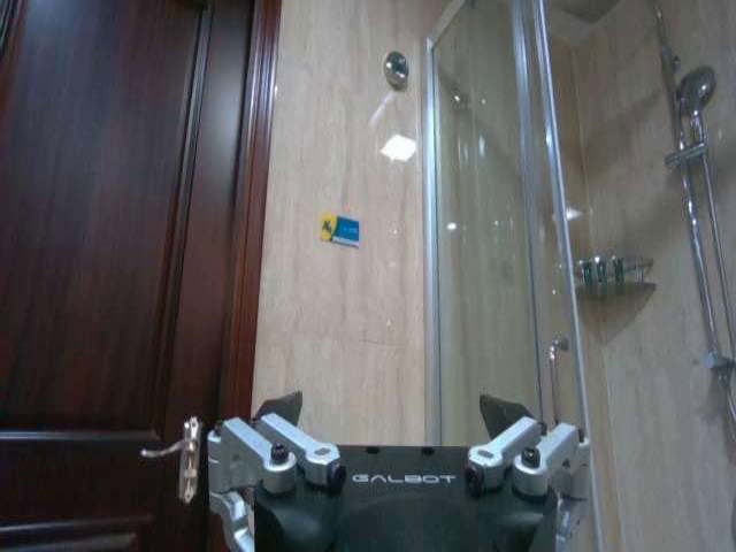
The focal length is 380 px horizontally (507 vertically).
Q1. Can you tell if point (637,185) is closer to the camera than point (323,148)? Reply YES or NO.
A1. NO

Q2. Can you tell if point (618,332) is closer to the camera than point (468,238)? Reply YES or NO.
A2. NO

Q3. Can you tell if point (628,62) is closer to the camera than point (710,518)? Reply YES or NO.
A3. NO

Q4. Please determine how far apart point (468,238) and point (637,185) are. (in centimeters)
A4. 80.1

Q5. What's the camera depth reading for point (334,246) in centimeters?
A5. 103.7

